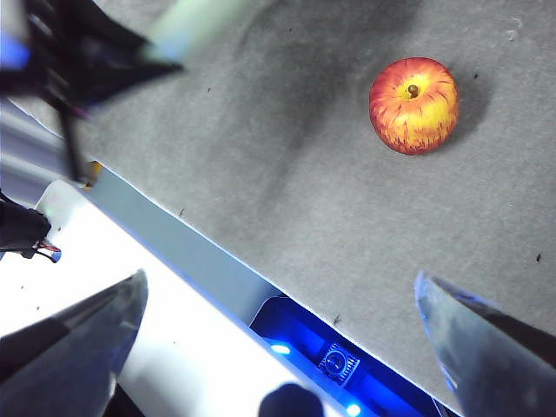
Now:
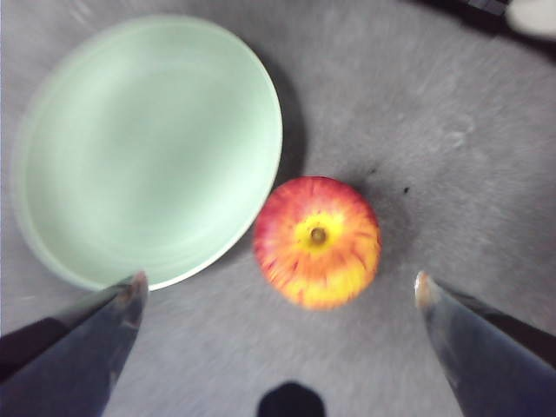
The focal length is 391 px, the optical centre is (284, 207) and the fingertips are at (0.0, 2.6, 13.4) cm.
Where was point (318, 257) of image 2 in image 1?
[414, 100]
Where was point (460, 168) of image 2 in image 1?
[514, 53]
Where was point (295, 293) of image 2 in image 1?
[401, 124]
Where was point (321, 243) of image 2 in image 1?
[415, 94]
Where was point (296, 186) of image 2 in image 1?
[395, 64]
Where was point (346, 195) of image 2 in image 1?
[429, 62]
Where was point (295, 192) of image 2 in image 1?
[395, 67]
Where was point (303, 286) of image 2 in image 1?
[406, 117]
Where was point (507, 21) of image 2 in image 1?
out of view
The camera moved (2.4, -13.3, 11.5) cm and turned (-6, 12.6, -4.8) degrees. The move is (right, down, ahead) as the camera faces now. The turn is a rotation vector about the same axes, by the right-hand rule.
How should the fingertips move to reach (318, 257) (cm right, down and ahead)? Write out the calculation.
Match in image 1: (414, 100)
Lens distortion: small
Without the rotation = (414, 100) rotated by (6, -12.6, 4.8) degrees = (336, 69)
Parallax in y = 69 - 257 = -188 px
Pixels from centre = 69 - 207 = -138 px
Depth = (focal length × move down - pixels from centre × move ahead) / parallax = (391 × (-13.3) - (-138) × 11.5) / (-188) = (-5200.3 - (-1587)) / (-188) = -3613.3 / (-188) = 19.2 cm
Right of the camera = (x - centre x) × depth / focal length = (318 - 284) × 19.2 / 391 = 1.7 cm
Down from the camera = (y - centre y) × depth / focal length = (257 - 207) × 19.2 / 391 = 2.5 cm
Offset = (right, down, depth) - fingertips = (1.7, 2.5, 19.2) - (0.0, 2.6, 13.4) = (1.7, -0.1, 5.8) cm
Between the fingers? no
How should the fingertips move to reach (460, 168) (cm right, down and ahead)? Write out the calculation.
Match in image 1: (514, 53)
Lens distortion: small
Without the rotation = (514, 53) rotated by (6, -12.6, 4.8) degrees = (430, 38)
Parallax in y = 38 - 168 = -130 px
Pixels from centre = 38 - 207 = -169 px
Depth = (focal length × move down - pixels from centre × move ahead) / parallax = (391 × (-13.3) - (-169) × 11.5) / (-130) = (-5200.3 - (-1943.5)) / (-130) = -3256.8 / (-130) = 25.1 cm
Right of the camera = (x - centre x) × depth / focal length = (460 - 284) × 25.1 / 391 = 11.3 cm
Down from the camera = (y - centre y) × depth / focal length = (168 - 207) × 25.1 / 391 = -2.5 cm
Offset = (right, down, depth) - fingertips = (11.3, -2.5, 25.1) - (0.0, 2.6, 13.4) = (11.3, -5.1, 11.7) cm
Between the fingers? no
